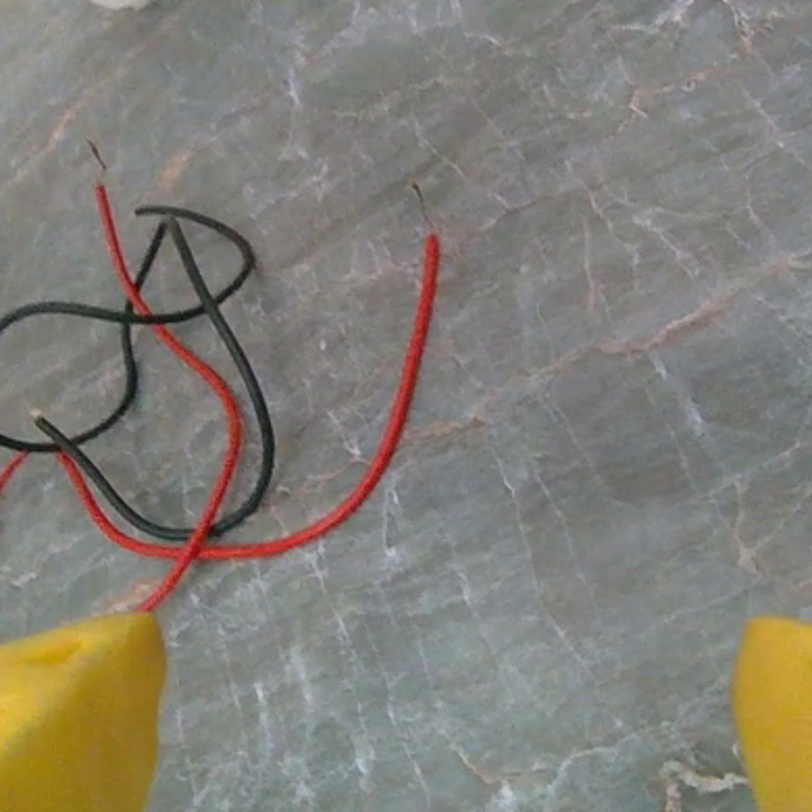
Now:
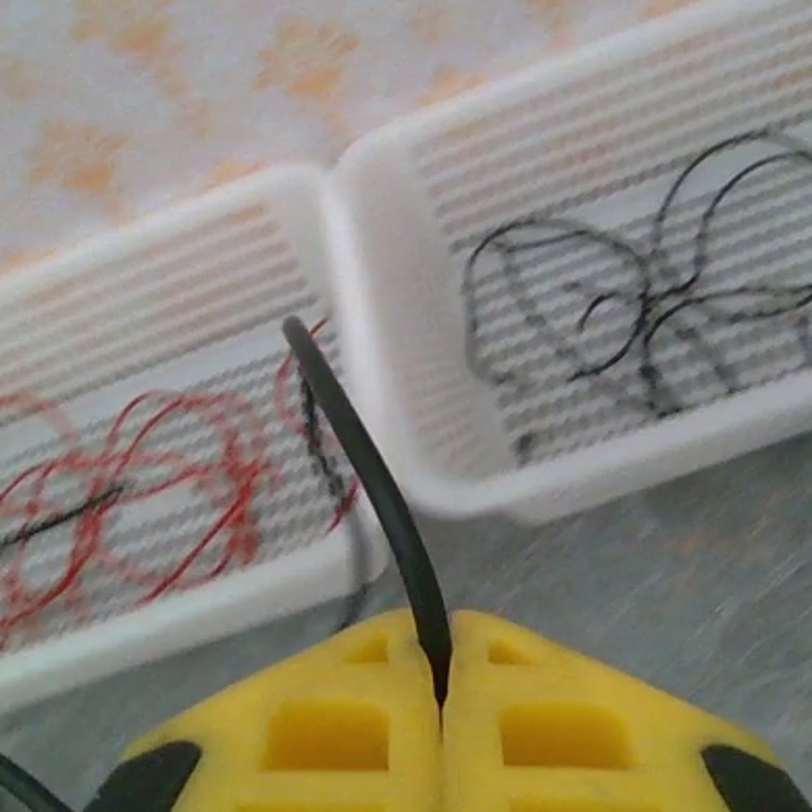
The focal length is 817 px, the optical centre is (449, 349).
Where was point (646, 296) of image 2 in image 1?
out of view
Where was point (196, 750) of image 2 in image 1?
on the gripper
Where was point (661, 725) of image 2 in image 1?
on the gripper
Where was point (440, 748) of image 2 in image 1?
on the gripper
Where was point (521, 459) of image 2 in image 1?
out of view
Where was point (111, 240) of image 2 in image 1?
out of view
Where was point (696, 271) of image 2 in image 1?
out of view
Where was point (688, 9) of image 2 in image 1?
out of view
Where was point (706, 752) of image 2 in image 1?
on the gripper
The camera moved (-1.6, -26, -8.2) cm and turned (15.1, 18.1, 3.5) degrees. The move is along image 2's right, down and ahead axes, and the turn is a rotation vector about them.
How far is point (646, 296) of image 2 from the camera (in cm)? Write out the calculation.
Same point in image 1: out of view, so can't triangulate
Estimated depth: about 47.2 cm
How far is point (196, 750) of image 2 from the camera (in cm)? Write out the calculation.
Same point in image 1: it moves with the camera, so can't triangulate
Estimated depth: about 6.3 cm
